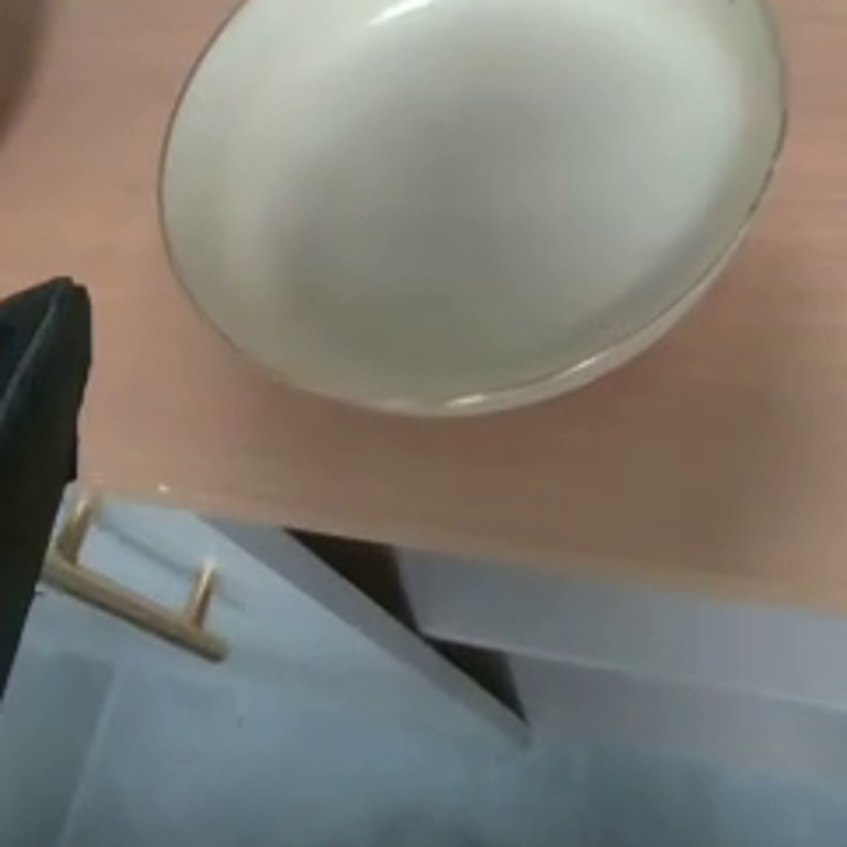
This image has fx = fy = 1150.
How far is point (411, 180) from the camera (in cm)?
26.4
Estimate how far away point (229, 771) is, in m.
1.016
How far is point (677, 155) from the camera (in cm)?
24.9
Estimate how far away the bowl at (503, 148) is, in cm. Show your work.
True span ~ 13.4 cm
Edges: (166, 148), (778, 148)
Span in pixels = 778 - 166 = 612 px
Distance = focal length * true span / span in pixels = 1150 * 13.4 / 612 = 25.2 cm
